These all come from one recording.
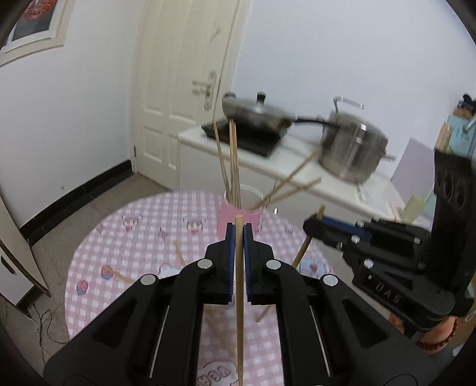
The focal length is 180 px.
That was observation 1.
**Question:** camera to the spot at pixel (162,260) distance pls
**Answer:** 30.8 centimetres

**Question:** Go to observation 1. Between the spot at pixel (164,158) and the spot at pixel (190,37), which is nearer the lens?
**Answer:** the spot at pixel (190,37)

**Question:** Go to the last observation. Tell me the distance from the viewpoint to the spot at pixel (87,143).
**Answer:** 109.8 centimetres

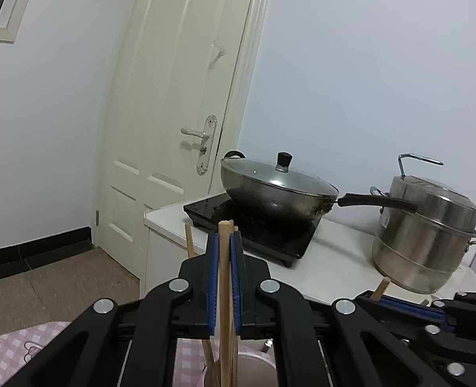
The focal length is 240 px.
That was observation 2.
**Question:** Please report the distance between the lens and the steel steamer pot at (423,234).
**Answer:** 40.8 centimetres

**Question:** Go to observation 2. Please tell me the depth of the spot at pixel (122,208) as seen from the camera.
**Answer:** 132.7 centimetres

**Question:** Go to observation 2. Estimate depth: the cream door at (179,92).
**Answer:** 102.5 centimetres

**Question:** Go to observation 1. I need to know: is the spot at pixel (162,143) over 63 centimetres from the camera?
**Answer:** yes

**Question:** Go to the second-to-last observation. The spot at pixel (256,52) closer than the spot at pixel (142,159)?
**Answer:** yes

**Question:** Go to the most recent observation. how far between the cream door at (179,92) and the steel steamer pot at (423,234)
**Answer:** 106.4 centimetres

